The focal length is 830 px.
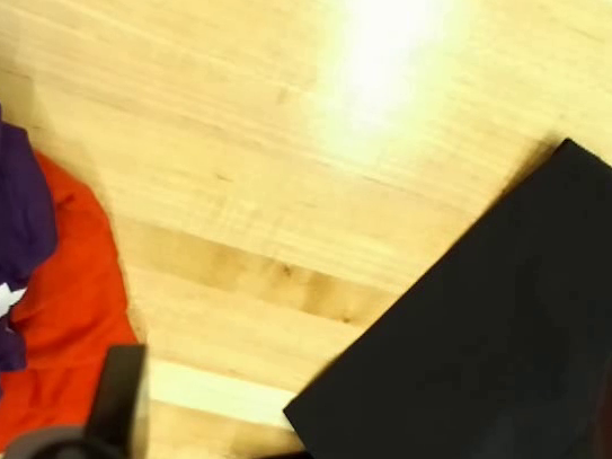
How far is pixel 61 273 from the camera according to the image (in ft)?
1.314

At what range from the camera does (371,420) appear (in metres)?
0.488

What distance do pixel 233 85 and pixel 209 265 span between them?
0.097 metres

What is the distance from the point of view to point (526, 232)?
1.525ft

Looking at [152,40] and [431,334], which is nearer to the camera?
[152,40]

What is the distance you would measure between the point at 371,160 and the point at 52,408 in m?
0.213

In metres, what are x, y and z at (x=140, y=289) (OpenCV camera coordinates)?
(-0.088, 0.032, 0.433)

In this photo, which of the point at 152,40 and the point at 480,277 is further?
the point at 480,277

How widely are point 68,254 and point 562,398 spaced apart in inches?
11.86

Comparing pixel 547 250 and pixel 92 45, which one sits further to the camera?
pixel 547 250

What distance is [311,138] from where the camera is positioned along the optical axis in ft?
1.374

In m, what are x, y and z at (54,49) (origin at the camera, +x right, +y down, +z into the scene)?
(-0.114, -0.081, 0.372)

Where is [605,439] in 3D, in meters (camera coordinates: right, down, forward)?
(0.058, 0.041, 0.164)

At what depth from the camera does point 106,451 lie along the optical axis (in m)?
0.111

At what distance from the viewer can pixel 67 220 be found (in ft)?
1.290

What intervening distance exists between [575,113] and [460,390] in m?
0.167

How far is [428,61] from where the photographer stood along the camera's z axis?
0.415 m

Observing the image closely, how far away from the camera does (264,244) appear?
17.26 inches

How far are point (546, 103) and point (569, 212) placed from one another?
63 mm

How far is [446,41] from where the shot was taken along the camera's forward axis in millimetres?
413

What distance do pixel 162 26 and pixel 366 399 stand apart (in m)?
0.242
